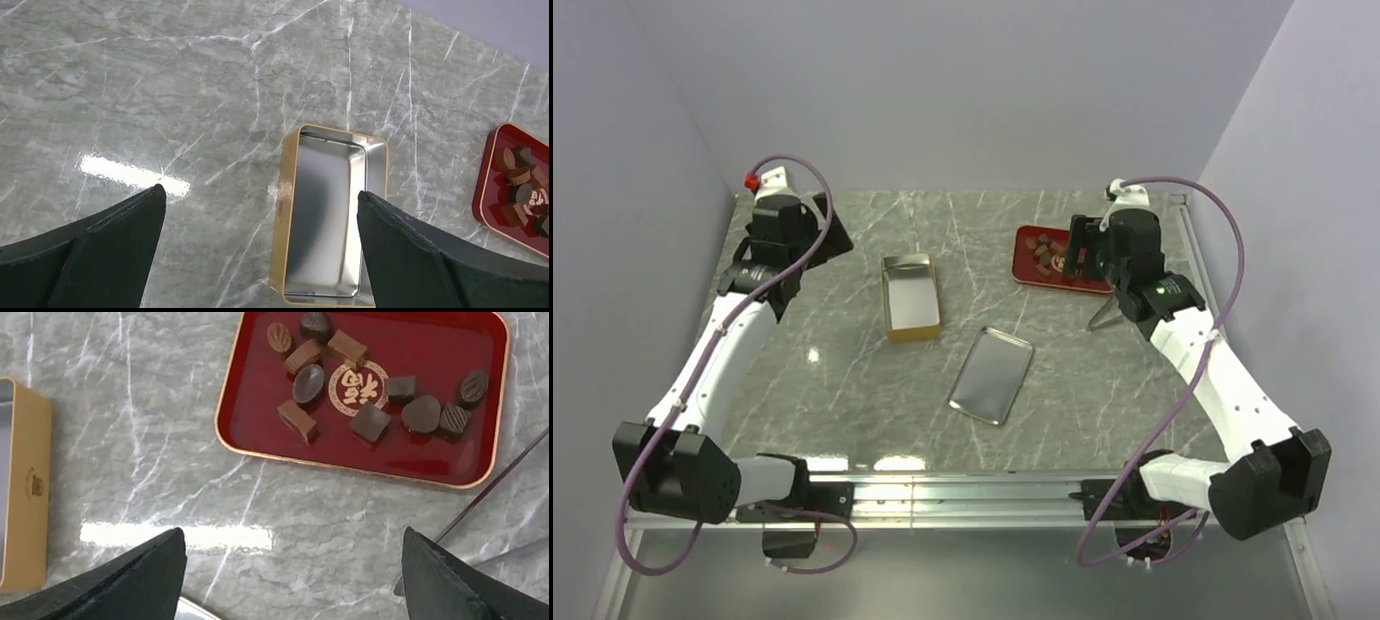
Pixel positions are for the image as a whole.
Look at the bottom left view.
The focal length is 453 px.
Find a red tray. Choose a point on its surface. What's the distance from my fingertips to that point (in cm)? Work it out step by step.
Where the fingertips would meet: at (290, 541), depth ~ 14.9 cm
Red tray: at (447, 351), depth ~ 40.7 cm
Ahead = object depth - fingertip depth = 40.7 - 14.9 = 25.8 cm
Right of the fingertips ~ 13.3 cm
Down from the fingertips ~ -14.0 cm
Straight-line distance = sqrt(ahead**2 + right**2 + down**2) = sqrt(25.8**2 + 13.3**2 + (-14.0)**2) = 32.2 cm
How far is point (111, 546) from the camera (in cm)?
40.9
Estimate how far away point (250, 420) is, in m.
0.415
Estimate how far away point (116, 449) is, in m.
0.428
